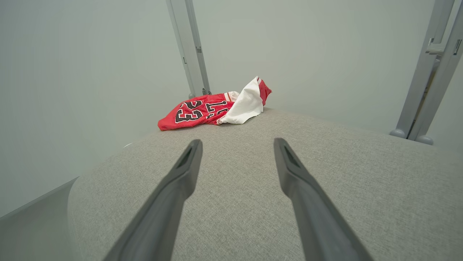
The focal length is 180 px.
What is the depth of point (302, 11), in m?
0.595
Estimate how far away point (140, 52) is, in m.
0.882
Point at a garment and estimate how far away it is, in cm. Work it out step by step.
Pixel: (206, 109)
Edge pixels: (161, 130), (269, 93)
Size in pixels = √((269 - 161)² + (130 - 93)²) = 114 px
Actual size ≈ 31.4 cm
Depth = focal length × actual size / size in pixels = 180 × 31.4 / 114 = 49.6 cm
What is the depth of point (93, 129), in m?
0.841
